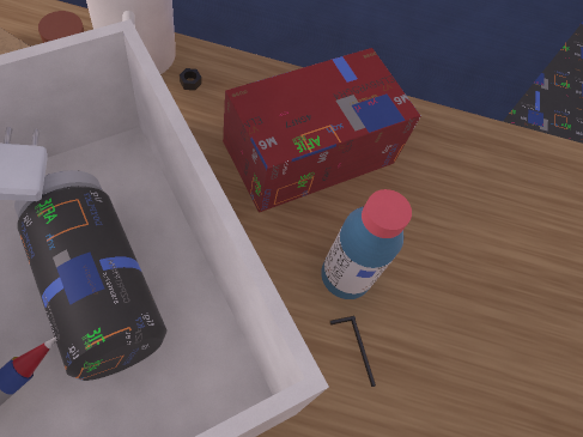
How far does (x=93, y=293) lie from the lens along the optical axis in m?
0.337

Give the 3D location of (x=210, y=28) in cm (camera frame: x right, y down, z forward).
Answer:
(-14.5, -33.9, 92.2)

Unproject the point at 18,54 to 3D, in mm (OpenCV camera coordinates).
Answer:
(-194, -117, 361)

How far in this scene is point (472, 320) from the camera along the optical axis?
1.473ft

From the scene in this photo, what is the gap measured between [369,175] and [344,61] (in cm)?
10.8

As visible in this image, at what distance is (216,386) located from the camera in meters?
0.391

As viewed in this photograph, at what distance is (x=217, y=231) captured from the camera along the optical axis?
13.80 inches

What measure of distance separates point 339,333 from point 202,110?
0.816 ft

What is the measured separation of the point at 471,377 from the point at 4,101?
42.0 cm

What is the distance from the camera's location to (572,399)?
1.413ft

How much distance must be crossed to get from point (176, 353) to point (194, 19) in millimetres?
693

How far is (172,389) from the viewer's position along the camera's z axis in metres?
0.385

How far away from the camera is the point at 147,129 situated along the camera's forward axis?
454 mm

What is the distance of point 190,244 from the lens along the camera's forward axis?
0.440 meters

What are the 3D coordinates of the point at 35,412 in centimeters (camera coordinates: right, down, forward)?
(-18.2, 13.8, 36.4)

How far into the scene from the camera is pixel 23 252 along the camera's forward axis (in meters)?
0.415
